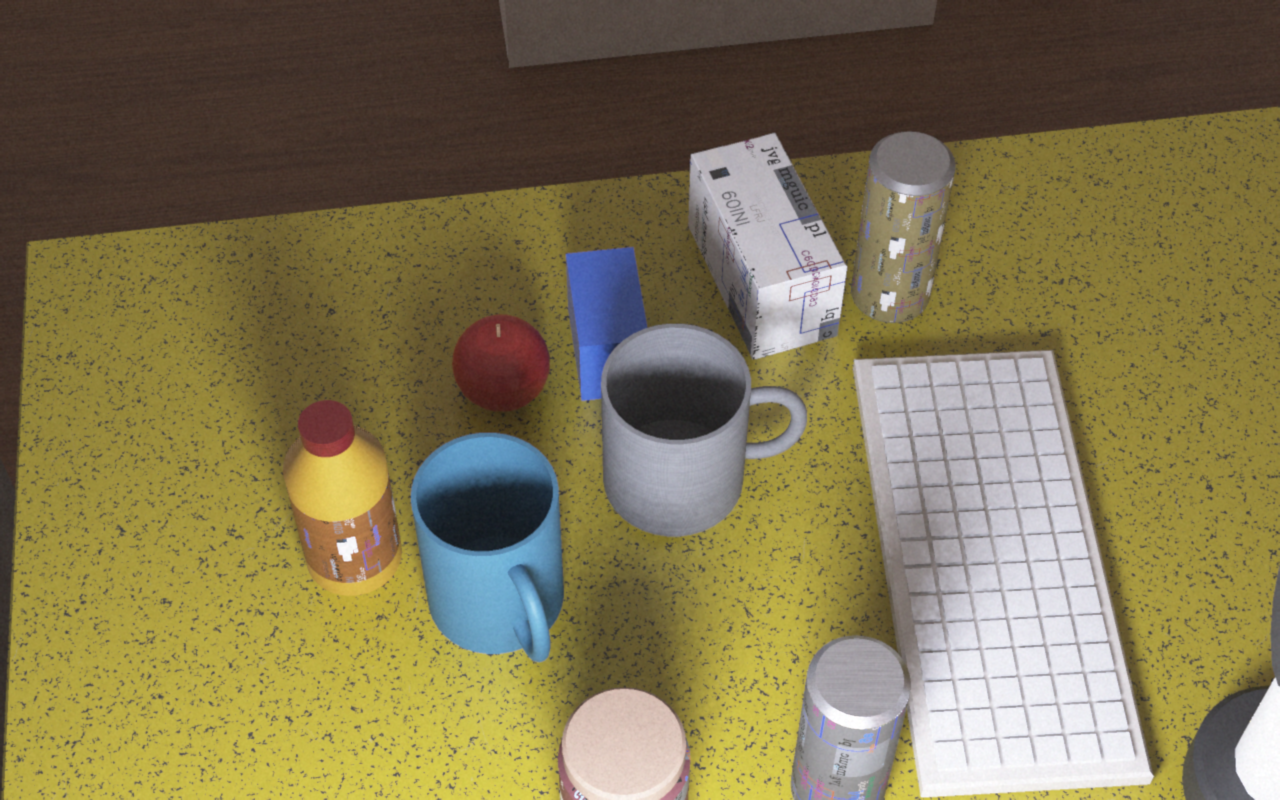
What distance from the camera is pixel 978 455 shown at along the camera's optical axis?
47.82 inches

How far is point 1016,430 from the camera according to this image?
1.23 meters

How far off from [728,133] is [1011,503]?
4.588ft

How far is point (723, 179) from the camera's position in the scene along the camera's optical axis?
1.27m

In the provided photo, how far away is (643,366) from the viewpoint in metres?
1.19

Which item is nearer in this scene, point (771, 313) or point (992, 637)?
point (992, 637)

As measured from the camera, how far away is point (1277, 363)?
4.195 ft

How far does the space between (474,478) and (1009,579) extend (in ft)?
1.06

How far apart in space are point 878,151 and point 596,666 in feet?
1.18

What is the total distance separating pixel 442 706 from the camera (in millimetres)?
1130

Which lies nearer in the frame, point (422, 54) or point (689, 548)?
point (689, 548)

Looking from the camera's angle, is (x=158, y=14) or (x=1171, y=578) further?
(x=158, y=14)

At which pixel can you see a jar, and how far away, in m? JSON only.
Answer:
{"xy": [624, 749], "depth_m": 0.985}

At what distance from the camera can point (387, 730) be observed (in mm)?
1121

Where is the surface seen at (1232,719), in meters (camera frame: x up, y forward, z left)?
(-0.178, 1.088, -0.330)

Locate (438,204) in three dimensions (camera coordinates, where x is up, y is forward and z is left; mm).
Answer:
(136, 1357, 140)

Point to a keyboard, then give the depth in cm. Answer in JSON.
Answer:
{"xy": [996, 577], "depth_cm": 116.3}

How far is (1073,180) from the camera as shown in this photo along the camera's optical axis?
1.37 m

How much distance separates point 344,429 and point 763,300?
29.7 cm
